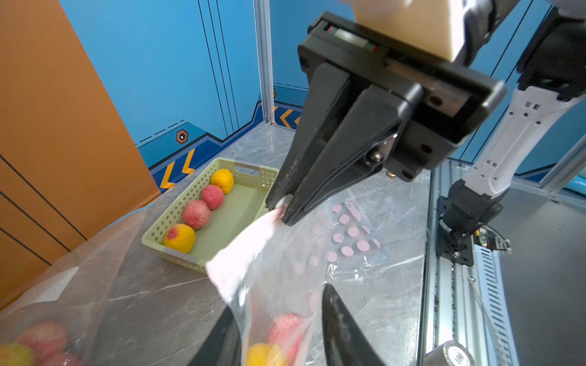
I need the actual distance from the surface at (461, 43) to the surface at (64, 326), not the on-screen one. roughly 65.4 cm
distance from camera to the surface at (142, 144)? roughly 57.4 cm
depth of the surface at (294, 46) roughly 80.4 cm
